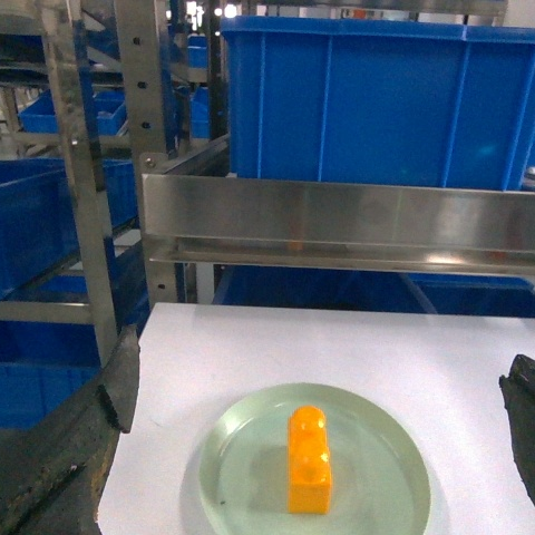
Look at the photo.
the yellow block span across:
0.031 meters
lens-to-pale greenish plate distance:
0.368 meters
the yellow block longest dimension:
0.078 meters
